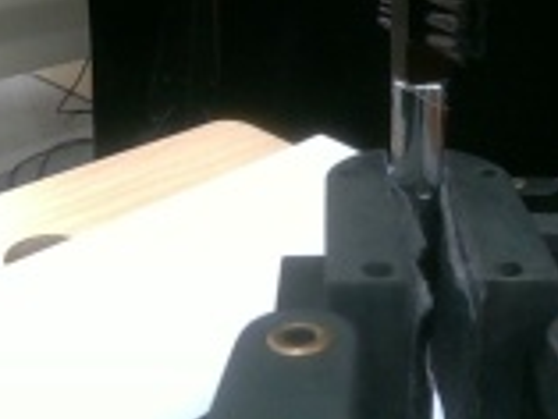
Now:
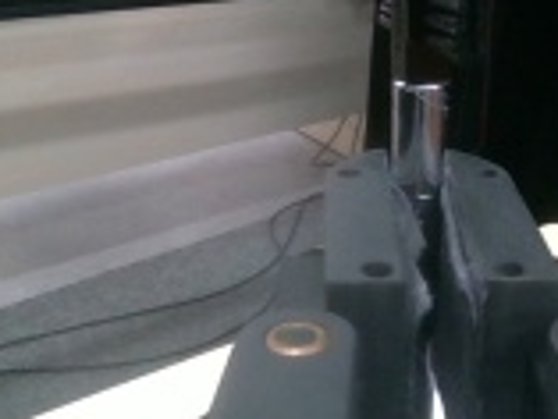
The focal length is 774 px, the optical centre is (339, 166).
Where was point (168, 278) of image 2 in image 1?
out of view
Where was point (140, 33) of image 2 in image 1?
out of view
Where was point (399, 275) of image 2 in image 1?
on the gripper
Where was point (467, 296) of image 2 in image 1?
on the gripper
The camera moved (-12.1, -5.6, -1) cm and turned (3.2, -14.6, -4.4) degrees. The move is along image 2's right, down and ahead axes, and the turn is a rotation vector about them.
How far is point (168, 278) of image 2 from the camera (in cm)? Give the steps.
In image 1: out of view, so can't triangulate
Depth by eye: about 171.0 cm
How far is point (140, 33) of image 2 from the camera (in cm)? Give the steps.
In image 1: out of view, so can't triangulate
Depth by eye: about 149.3 cm
